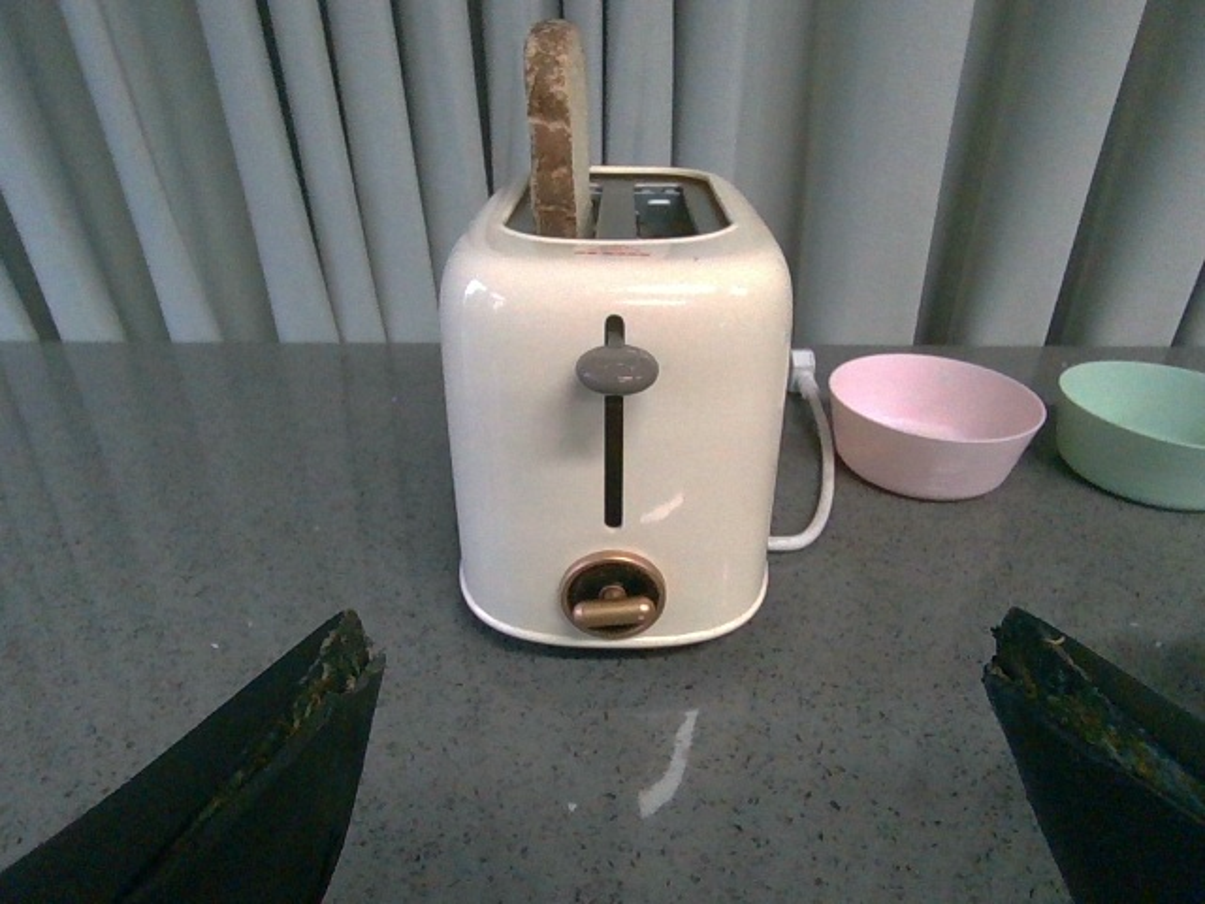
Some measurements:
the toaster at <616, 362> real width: 11.8 cm
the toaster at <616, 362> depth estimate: 22.1 cm
